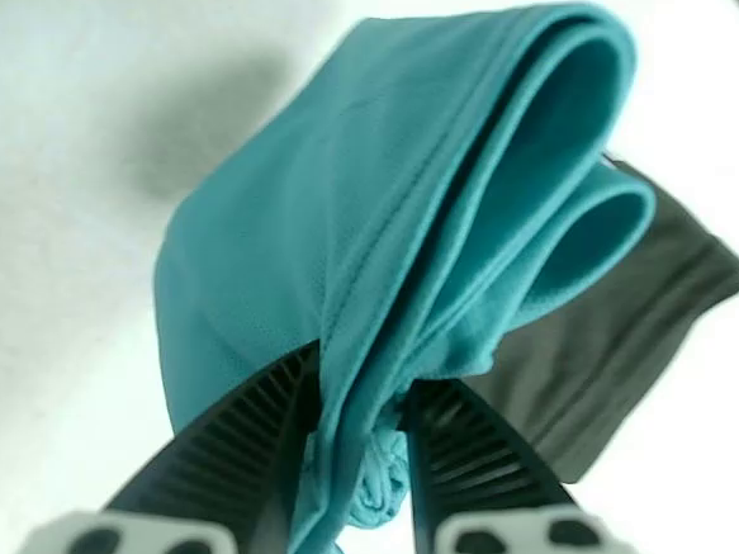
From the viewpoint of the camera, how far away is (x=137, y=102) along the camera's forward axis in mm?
250

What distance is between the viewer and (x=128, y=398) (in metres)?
0.262

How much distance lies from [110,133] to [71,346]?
9.4 centimetres

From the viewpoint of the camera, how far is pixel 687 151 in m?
0.329

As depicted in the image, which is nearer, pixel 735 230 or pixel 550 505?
pixel 550 505

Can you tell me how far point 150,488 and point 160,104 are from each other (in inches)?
8.10

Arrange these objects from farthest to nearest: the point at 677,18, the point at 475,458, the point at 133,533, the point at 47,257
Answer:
the point at 677,18, the point at 47,257, the point at 475,458, the point at 133,533

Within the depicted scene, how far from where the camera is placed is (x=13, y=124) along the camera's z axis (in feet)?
0.783

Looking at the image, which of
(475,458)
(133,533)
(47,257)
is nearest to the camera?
(133,533)

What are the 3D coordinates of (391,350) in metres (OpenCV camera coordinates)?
(0.004, 0.014, 0.111)

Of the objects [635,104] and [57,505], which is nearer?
[57,505]

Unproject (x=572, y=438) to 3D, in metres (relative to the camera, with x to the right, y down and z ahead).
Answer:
(0.094, 0.075, 0.263)

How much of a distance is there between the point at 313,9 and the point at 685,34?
211 mm

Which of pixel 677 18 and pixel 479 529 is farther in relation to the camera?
pixel 677 18

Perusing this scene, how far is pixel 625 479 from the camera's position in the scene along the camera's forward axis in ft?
1.133

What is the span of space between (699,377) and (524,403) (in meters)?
0.167

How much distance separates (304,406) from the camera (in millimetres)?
116

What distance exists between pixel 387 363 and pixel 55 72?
8.32 inches

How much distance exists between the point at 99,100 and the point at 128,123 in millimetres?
14

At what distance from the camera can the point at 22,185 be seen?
24.2 centimetres

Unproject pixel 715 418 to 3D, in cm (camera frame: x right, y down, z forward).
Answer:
(22.0, 9.0, 36.0)

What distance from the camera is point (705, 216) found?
0.339m

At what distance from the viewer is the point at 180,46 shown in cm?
25.1
